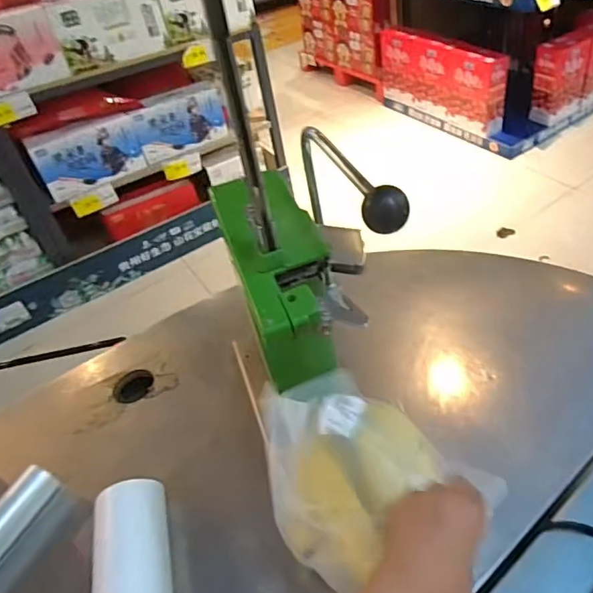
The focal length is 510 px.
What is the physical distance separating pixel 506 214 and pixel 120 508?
2.07 metres

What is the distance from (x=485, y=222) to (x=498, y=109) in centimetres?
70.3

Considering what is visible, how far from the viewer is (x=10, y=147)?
1.80 metres

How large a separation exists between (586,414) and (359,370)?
34.7 centimetres

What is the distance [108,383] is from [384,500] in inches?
18.37

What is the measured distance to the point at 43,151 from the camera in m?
1.85

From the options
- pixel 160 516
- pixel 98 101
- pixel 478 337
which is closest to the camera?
pixel 160 516

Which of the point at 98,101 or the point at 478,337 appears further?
the point at 98,101

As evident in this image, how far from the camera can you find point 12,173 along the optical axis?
1.86m

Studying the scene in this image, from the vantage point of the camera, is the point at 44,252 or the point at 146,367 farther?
the point at 44,252

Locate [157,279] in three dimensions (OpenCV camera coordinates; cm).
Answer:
(-58.8, -9.2, 234.6)

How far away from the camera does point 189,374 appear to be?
0.81m

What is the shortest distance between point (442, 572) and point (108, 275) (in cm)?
203.9

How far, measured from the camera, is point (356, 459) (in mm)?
542

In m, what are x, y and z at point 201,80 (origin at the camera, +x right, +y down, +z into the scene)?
(-0.399, -0.936, 2.164)

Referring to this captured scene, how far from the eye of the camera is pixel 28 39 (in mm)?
1645

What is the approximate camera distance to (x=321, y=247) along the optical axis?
1.724ft

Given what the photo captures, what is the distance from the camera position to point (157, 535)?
601 millimetres

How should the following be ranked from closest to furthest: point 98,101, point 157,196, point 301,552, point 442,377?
point 301,552 → point 442,377 → point 98,101 → point 157,196

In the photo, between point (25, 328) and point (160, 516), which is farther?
point (25, 328)

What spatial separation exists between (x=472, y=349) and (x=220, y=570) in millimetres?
481

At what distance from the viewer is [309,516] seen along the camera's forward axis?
0.54 m

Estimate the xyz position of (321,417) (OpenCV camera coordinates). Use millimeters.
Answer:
(30, 122, 558)
